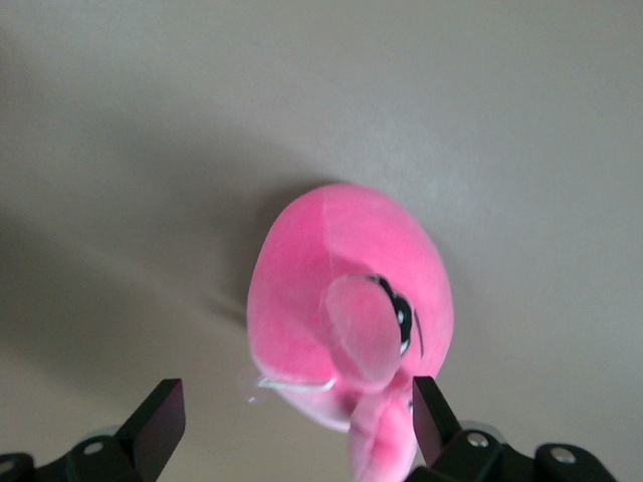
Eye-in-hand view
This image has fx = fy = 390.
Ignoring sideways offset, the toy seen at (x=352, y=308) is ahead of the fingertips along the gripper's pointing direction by 26 millimetres.
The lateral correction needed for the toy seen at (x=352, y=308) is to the right.
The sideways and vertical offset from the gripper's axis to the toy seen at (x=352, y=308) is 25 millimetres to the right and 25 millimetres up.
